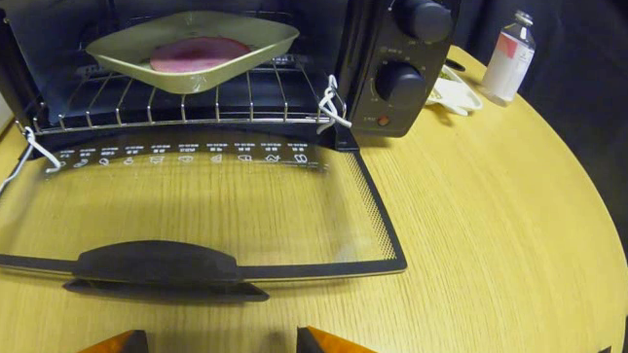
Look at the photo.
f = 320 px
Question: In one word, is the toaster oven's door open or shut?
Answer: Open

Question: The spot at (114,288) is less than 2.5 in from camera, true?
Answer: No.

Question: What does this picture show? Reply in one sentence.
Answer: A black toaster oven on a wooden table has its door lowered and a pale greenish tray holding a flat pink item on its rack, with a bottle standing off to the right.

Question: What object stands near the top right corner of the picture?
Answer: A bottle

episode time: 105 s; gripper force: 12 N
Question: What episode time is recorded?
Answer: The recorded episode time is 105 s.

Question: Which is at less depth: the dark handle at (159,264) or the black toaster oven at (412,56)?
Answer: The dark handle.

